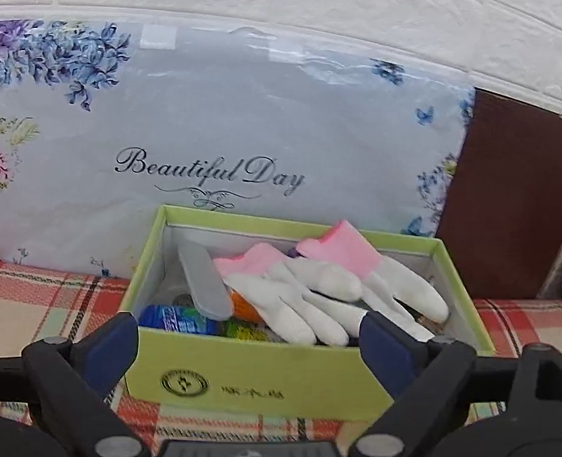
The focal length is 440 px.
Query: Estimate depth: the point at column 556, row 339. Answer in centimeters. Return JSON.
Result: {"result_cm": 45.0}
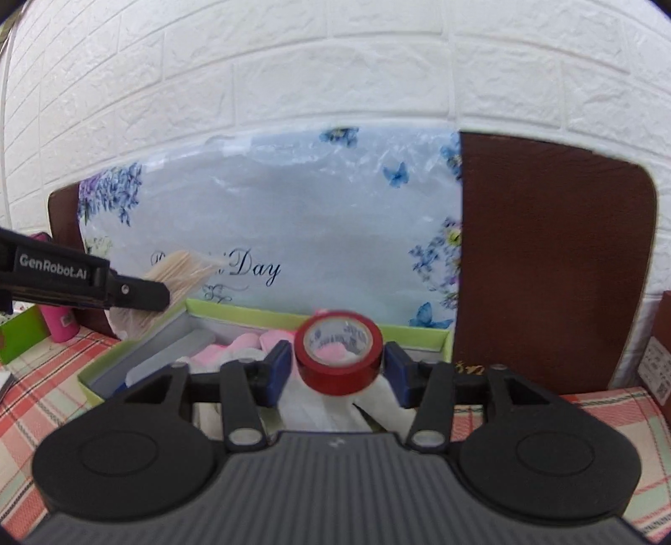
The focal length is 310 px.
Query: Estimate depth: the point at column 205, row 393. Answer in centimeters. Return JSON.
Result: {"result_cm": 8.2}
